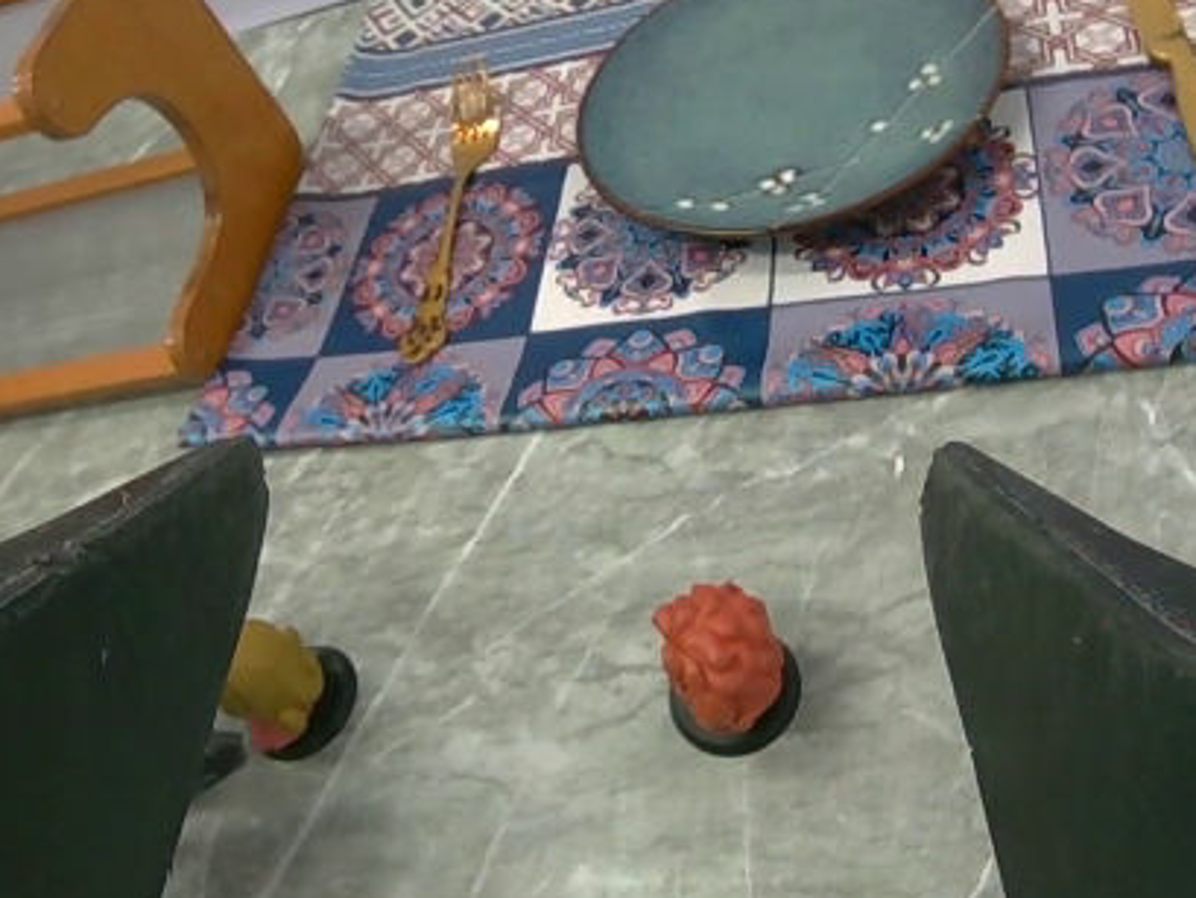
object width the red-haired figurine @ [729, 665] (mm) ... 41
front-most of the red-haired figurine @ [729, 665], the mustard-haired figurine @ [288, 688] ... red-haired figurine
